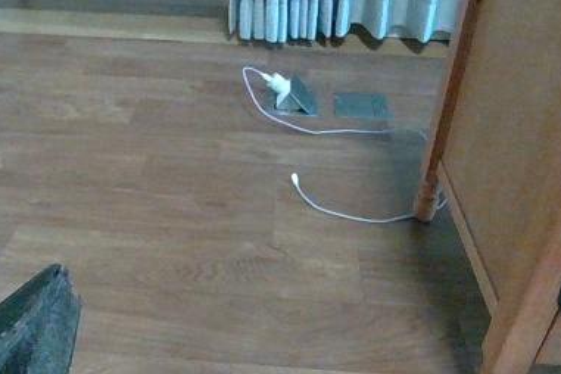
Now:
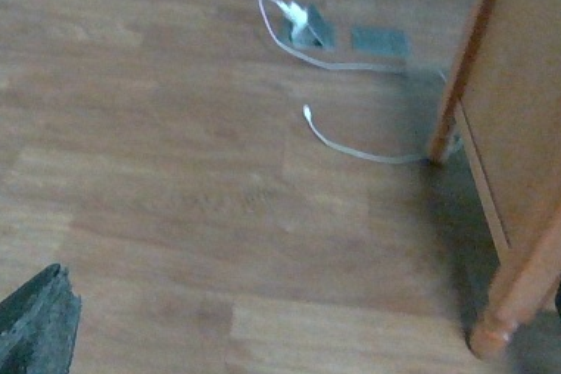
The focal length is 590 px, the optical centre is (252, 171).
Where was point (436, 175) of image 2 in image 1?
[424, 234]
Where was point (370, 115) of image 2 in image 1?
[356, 178]
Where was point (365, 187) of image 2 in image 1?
[356, 249]
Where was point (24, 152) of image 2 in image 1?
[17, 230]
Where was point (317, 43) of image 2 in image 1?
[301, 110]
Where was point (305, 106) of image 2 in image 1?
[293, 172]
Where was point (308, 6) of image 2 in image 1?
[291, 75]
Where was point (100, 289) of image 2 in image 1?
[96, 365]
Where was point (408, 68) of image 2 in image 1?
[390, 130]
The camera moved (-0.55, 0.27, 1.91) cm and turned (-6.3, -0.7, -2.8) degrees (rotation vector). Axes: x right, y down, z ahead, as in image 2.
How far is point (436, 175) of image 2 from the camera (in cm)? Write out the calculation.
Same point in image 1: (424, 234)
Lens distortion: small
With the camera's turn undone = (424, 234) rotated by (6.3, 0.7, 2.8) degrees = (429, 177)
Shift in x = 429 - 436 = -7 px, too small to triangulate
Depth by eye ≈ 96.5 cm
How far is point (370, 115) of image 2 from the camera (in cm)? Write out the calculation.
Same point in image 1: (356, 178)
Lens distortion: small
With the camera's turn undone = (356, 178) rotated by (6.3, 0.7, 2.8) degrees = (365, 118)
Shift in x = 365 - 370 = -5 px, too small to triangulate
Depth by eye ≈ 107.9 cm
